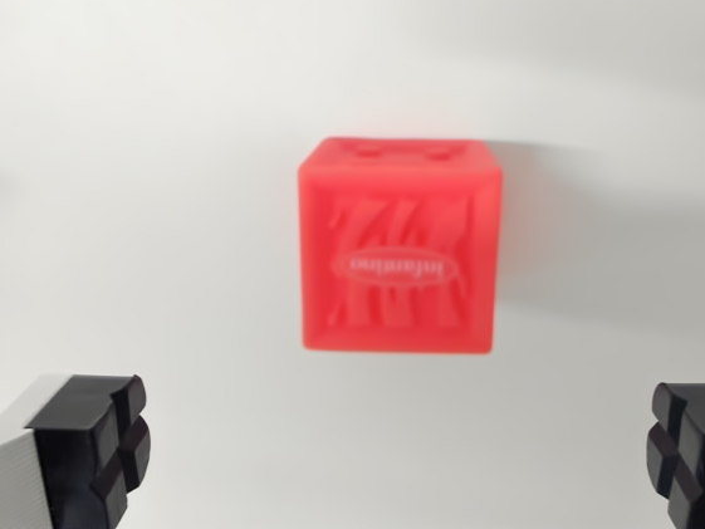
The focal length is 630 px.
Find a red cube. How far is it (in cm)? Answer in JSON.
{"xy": [400, 214], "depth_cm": 17.0}
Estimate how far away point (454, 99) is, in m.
0.212
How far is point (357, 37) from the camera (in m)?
0.206
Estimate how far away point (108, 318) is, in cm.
23.4
